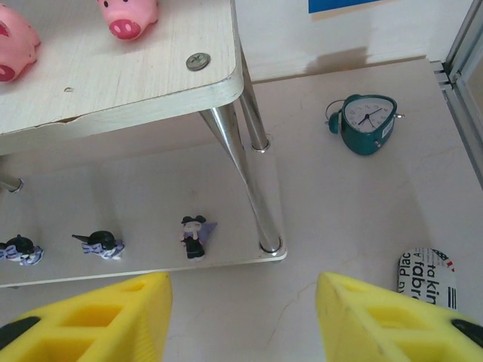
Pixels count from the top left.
Ignoring left-right and up-down, how far ahead of the fingers along the approach axis is the dark figurine near (195, 235)? Roughly is fine. Tell me briefly.
Answer: 24 centimetres or so.
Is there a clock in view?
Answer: Yes, there is a teal alarm clock near the wall.
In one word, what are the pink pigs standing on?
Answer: Shelf
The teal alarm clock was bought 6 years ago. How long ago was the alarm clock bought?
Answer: 6 years ago
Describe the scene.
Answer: A small two-tier shelf with metal legs holds pink pigs on top and small dark figurines below. To its right, a teal alarm clock and a round item with black lettering sit on a pale surface. Two yellow gripper fingers show at the bottom of the photo.
